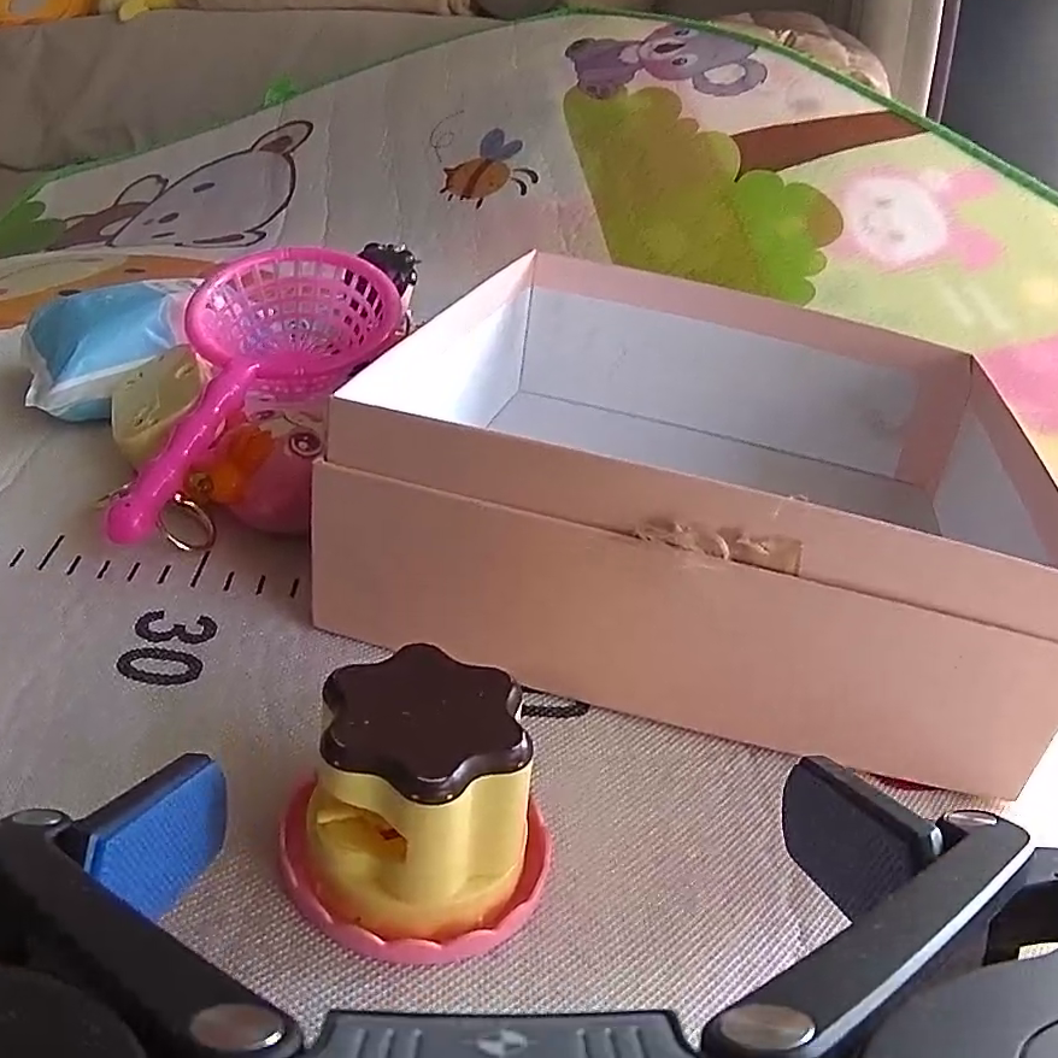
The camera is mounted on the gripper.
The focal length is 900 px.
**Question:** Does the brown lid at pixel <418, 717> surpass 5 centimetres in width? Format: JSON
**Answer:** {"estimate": false}

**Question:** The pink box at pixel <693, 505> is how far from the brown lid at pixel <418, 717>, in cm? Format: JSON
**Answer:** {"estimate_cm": 8.4}

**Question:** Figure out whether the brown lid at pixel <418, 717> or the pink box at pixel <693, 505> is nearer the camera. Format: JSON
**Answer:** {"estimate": "brown lid"}

